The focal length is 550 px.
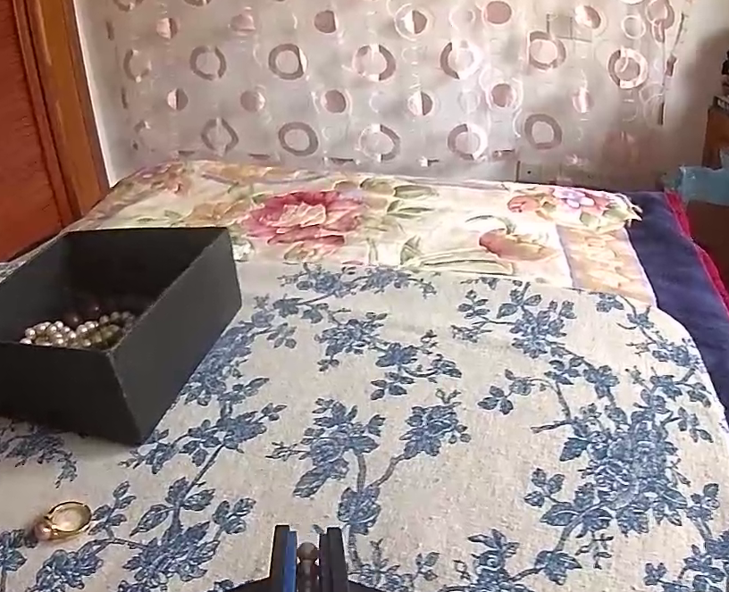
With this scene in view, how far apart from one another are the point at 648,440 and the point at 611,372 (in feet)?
0.17

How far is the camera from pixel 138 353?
0.761 feet

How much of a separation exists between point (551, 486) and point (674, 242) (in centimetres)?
110.3

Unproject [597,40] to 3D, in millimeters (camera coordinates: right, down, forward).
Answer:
(853, -969, 1738)

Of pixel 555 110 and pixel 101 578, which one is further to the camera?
pixel 555 110

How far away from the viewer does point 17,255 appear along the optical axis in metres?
1.17

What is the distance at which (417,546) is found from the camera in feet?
0.63

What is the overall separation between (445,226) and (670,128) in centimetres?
130.4

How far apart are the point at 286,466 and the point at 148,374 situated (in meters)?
0.08

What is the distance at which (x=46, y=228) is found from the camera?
1.27m

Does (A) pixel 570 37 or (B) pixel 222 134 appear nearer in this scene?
(A) pixel 570 37

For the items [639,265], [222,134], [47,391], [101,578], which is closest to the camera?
[101,578]

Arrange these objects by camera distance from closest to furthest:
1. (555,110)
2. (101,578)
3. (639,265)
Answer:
(101,578) → (639,265) → (555,110)

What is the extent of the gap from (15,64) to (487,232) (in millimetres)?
1197

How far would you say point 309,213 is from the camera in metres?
1.25

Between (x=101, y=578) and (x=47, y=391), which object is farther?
(x=47, y=391)

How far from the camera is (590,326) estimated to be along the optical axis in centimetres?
32.2

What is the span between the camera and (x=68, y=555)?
0.604ft

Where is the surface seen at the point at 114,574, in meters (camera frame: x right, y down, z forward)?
(-0.097, 0.106, 0.178)

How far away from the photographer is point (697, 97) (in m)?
1.75

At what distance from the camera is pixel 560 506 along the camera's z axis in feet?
0.67

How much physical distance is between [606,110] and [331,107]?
1.04 metres

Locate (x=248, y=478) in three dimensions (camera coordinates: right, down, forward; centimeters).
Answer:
(-4.9, 7.8, 22.3)
